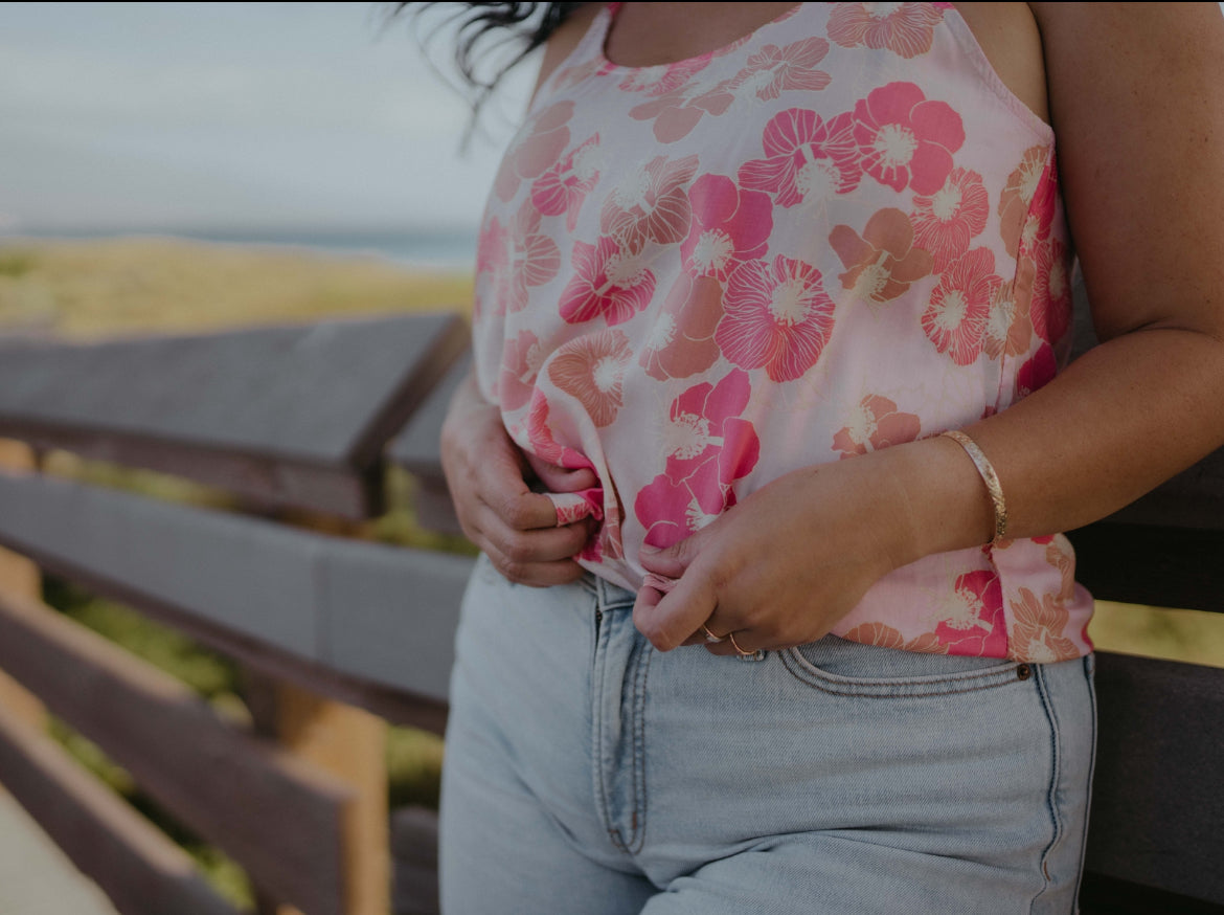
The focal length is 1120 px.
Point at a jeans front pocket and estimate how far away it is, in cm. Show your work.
Location: (894, 670)
Opposite edges: (783, 663), (1029, 677)
Span in the image = √((1029 − 783)² + (677 − 663)²) = 246 px
Physical span ≈ 12.9 cm
Distance = focal length × physical span ÷ span in the image = 1120 × 12.9 ÷ 246 = 58.7 cm
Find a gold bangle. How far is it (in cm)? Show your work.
Location: (986, 480)
Opposite edges: (956, 429), (1006, 534)
Span in the image = √((1006 − 956)² + (534 − 429)²) = 116 px
Physical span ≈ 5.7 cm
Distance = focal length × physical span ÷ span in the image = 1120 × 5.7 ÷ 116 = 55.0 cm
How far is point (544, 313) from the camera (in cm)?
69.2
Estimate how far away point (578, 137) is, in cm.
68.9
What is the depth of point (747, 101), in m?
0.61
